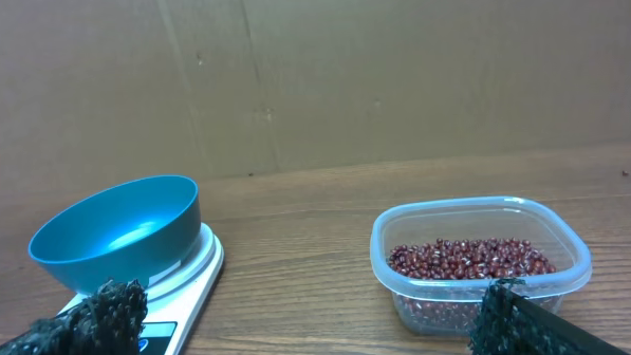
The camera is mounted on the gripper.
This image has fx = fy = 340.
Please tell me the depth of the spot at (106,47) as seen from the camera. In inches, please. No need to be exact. It's roughly 23 inches from the lens.
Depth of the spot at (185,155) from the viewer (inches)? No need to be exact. It's about 26 inches away.
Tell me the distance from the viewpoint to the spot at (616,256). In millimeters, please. 334 millimeters, roughly.
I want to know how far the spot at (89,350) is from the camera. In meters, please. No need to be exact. Estimated at 0.07 meters.
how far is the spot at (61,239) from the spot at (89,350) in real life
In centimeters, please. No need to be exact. Roughly 38 centimeters in a straight line.
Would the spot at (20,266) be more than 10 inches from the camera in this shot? yes
